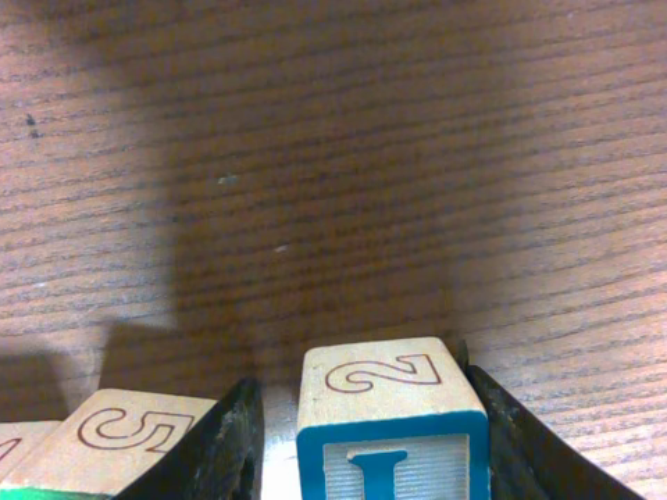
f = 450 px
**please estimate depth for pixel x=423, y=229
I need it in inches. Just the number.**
3.7

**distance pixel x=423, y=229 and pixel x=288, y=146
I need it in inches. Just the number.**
1.3

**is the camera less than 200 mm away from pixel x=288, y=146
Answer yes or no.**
Yes

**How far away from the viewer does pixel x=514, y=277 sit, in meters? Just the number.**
0.095

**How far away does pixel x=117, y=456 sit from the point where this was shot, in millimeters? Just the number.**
77

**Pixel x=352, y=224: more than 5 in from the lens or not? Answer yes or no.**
No

